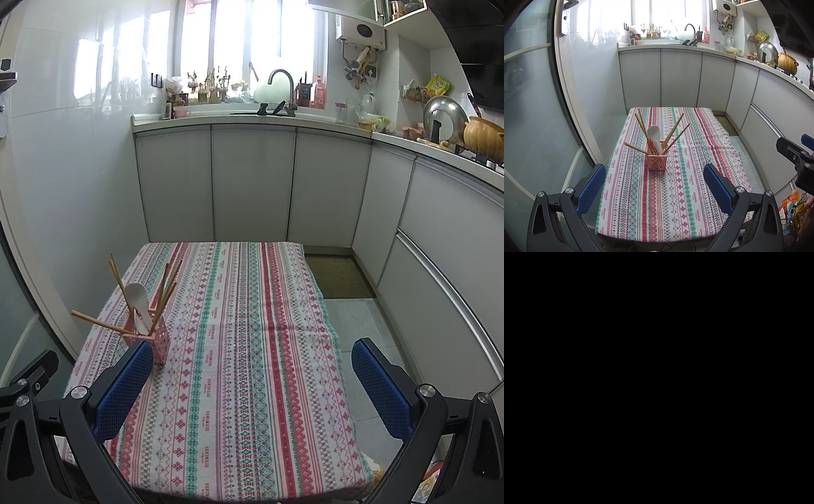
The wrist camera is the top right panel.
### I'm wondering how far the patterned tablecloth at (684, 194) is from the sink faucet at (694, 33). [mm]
1664 millimetres.

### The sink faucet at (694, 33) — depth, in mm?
1059 millimetres.

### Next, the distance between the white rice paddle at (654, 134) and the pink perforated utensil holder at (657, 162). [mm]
103 millimetres.

